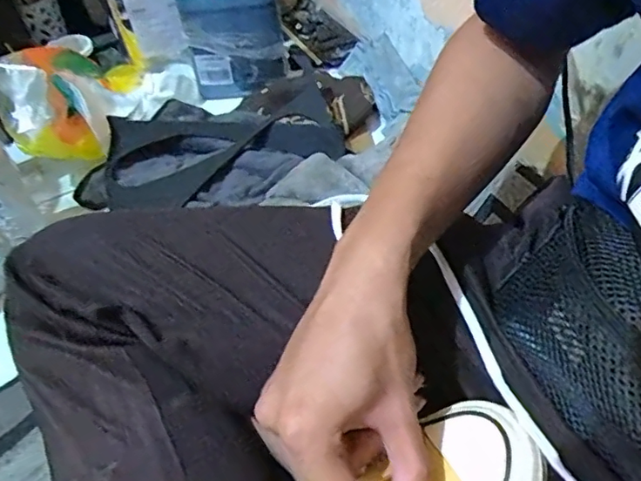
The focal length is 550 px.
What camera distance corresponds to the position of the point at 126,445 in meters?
0.34

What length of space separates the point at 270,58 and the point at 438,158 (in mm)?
477

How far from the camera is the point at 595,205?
325 mm

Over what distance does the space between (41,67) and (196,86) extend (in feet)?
0.70

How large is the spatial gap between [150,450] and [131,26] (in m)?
0.58

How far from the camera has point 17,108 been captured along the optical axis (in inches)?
24.69

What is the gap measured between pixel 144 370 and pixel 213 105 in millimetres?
521

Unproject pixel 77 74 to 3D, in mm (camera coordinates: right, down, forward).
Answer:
(-284, -195, 667)

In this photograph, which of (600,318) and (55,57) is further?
(55,57)

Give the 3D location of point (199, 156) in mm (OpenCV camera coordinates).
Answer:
(-147, -102, 682)

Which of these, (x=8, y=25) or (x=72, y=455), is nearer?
(x=72, y=455)

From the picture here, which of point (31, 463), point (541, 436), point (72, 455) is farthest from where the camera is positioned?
point (31, 463)

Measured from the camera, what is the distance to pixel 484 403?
320 millimetres

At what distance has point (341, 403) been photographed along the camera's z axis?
256 mm

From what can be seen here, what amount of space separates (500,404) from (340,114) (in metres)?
0.47

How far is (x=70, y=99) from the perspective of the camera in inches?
25.26

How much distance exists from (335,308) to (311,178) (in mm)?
306

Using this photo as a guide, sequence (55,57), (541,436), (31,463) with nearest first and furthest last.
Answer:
(541,436) < (31,463) < (55,57)

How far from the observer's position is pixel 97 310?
13.96 inches

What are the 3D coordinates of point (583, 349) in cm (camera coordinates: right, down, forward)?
(14.9, 6.2, 30.3)

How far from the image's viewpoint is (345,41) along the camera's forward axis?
0.85 metres

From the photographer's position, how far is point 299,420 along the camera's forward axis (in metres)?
0.25

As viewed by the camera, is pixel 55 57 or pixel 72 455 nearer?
pixel 72 455
